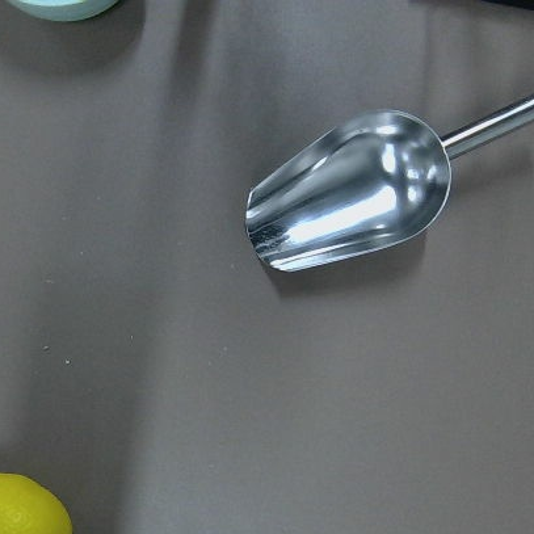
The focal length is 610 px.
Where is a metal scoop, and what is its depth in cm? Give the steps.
Position in the image: (366, 186)
Edge pixels: (381, 110), (435, 217)
Span in the image = sqrt((435 - 381)^2 + (217 - 110)^2) = 120 px
True span ≈ 8.6 cm
Depth = focal length * true span / span in the image = 610 * 8.6 / 120 = 43.7 cm
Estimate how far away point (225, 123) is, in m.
0.474
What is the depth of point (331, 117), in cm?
47.4
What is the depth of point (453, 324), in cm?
45.7
